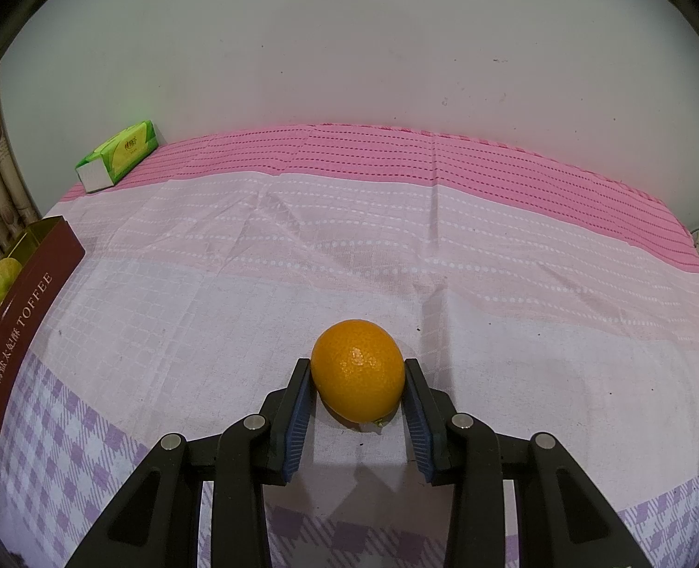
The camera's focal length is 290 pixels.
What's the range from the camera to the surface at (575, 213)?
I'd estimate 214 mm.
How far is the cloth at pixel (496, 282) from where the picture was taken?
It's about 156 mm away.
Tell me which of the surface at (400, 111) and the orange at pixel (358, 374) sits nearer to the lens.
That would be the orange at pixel (358, 374).
